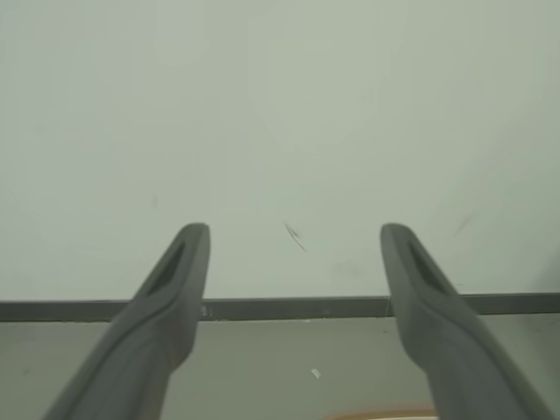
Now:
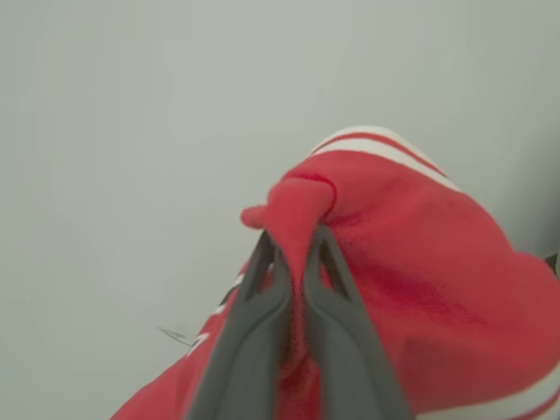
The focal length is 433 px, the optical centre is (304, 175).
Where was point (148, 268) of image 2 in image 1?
[291, 175]
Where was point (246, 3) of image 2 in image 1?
[420, 6]
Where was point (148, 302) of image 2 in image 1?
[282, 201]
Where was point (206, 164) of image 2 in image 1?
[355, 113]
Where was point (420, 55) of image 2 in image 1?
[542, 76]
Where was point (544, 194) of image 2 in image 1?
out of view
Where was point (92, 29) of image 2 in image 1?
[314, 2]
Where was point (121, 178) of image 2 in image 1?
[297, 106]
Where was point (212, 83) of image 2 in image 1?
[378, 57]
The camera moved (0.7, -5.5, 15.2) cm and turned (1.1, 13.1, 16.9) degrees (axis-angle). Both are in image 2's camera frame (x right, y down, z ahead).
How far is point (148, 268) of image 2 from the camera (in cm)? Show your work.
Same point in image 1: (291, 175)
Lens distortion: small
With the camera's turn undone = (291, 175) rotated by (-1.1, -13.1, -16.9) degrees = (193, 202)
Parallax in y = 202 − 268 = -66 px
Pixels from centre = 202 − 175 = 27 px
Depth = (focal length × move down − pixels from centre × move ahead) / parallax = (433 × (-5.5) − 27 × 15.2) / (-66) = (-2381.5 − 410.4) / (-66) = -2791.9 / (-66) = 42.3 cm
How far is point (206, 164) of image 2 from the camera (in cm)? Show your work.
Same point in image 1: (355, 113)
Lens distortion: small
With the camera's turn undone = (355, 113) rotated by (-1.1, -13.1, -16.9) degrees = (238, 124)
Parallax in y = 124 − 164 = -40 px
Pixels from centre = 124 − 175 = -51 px
Depth = (focal length × move down − pixels from centre × move ahead) / parallax = (433 × (-5.5) − (-51) × 15.2) / (-40) = (-2381.5 − (-775.2)) / (-40) = -1606.3 / (-40) = 40.2 cm
